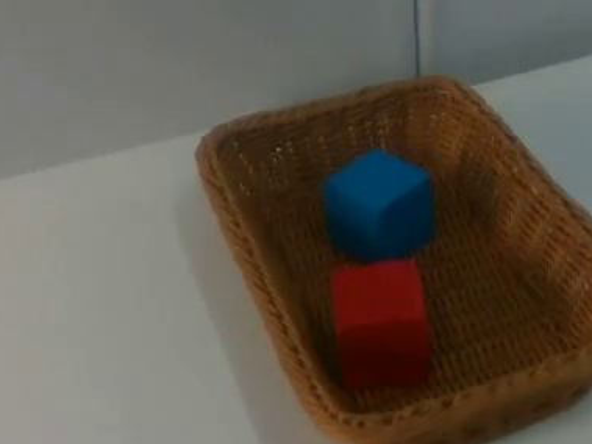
With scissors working up from the picture's bottom, which of the red cube @ [380, 315] or the blue cube @ [380, 197] do they reach first? -> the red cube
In top-left-origin pixel coordinates, is the y of the red cube @ [380, 315] minus the y of the blue cube @ [380, 197] negative or positive? -> positive
